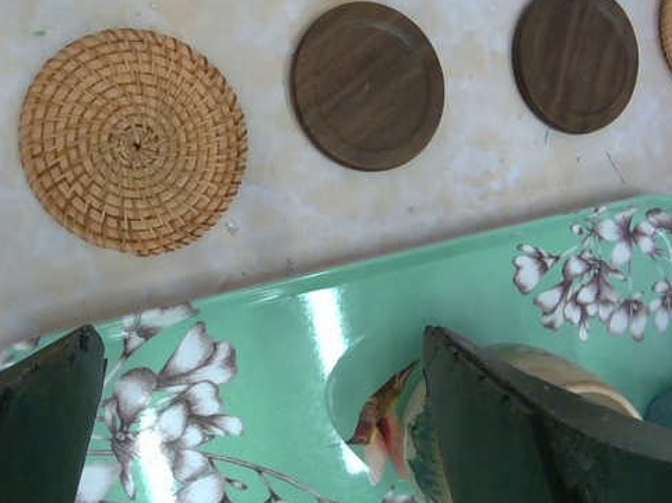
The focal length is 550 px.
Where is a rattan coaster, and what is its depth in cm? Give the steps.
Pixel: (133, 130)
Endpoints: (21, 112), (243, 168)
Span in the image = √((243 - 21)² + (168 - 112)²) = 229 px
True span ≈ 10.7 cm
Distance from the camera = focal length · true span / span in the image = 550 · 10.7 / 229 = 25.7 cm
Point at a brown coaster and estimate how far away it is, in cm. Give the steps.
Pixel: (366, 78)
Endpoints: (367, 3), (367, 169)
Span in the image = 169 - 3 = 166 px
True span ≈ 8.9 cm
Distance from the camera = focal length · true span / span in the image = 550 · 8.9 / 166 = 29.5 cm
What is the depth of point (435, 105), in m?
0.302
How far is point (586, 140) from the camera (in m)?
0.337
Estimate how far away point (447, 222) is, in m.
0.313
